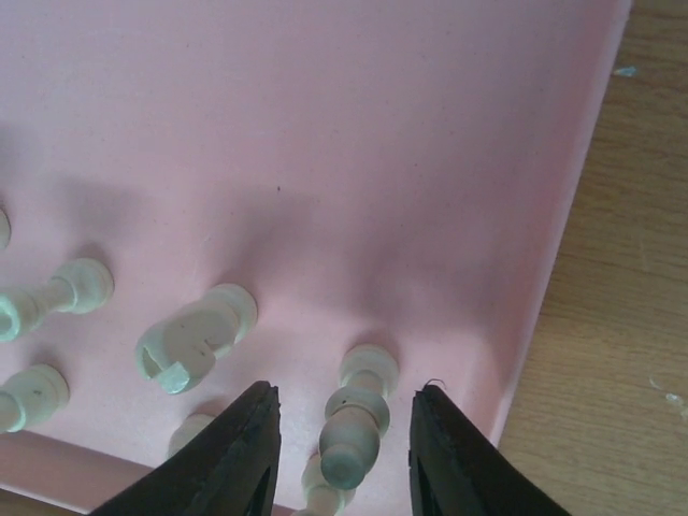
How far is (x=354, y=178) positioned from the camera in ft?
0.355

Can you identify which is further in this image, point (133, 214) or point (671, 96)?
point (133, 214)

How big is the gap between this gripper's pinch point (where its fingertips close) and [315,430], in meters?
0.037

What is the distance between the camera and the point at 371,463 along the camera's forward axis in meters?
0.081

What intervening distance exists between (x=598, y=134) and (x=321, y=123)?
6.6 cm

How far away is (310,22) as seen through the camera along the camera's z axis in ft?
0.334

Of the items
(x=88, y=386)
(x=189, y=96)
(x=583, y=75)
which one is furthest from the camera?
(x=88, y=386)

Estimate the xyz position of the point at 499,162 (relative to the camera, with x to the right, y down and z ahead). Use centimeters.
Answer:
(3.7, -2.3, 10.1)

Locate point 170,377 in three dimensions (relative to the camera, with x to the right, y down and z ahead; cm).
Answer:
(-3.6, 2.5, 8.7)

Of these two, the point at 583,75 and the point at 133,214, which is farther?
the point at 133,214

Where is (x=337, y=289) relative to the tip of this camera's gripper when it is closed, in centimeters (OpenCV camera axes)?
(-0.3, -2.5, 2.0)

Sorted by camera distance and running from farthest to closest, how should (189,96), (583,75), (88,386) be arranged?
(88,386) → (189,96) → (583,75)

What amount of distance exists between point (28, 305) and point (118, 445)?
6.5cm

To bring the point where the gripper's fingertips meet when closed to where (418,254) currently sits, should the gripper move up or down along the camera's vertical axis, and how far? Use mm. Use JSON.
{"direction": "up", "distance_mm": 35}

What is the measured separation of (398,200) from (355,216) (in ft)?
0.039

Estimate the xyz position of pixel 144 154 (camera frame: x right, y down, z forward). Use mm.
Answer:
(-56, -29, 117)

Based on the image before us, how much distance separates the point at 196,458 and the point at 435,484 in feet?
0.136

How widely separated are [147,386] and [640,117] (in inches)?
6.10

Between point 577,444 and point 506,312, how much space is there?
0.045 m

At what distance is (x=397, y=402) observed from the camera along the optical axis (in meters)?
0.120

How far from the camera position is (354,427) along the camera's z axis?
0.084 metres

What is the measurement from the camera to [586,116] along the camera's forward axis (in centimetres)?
8.6

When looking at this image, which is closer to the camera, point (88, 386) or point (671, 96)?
point (671, 96)

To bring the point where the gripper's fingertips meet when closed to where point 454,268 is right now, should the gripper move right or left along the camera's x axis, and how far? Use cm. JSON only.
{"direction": "right", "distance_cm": 2.7}

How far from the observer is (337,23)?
0.331 feet

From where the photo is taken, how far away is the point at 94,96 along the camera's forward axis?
116 millimetres

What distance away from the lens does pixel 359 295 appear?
115 mm
